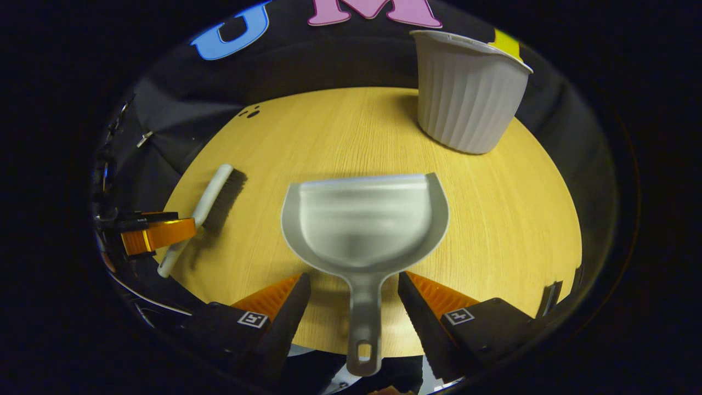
Relative to the camera, the spot at 320,169 sits at a depth of 25.5 centimetres.
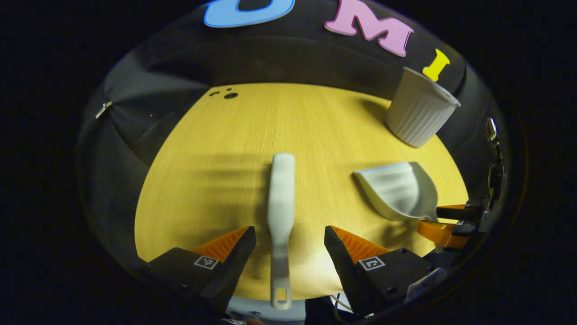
Relative to the camera, the spot at 372,135 sits at a depth of 36.5 centimetres.
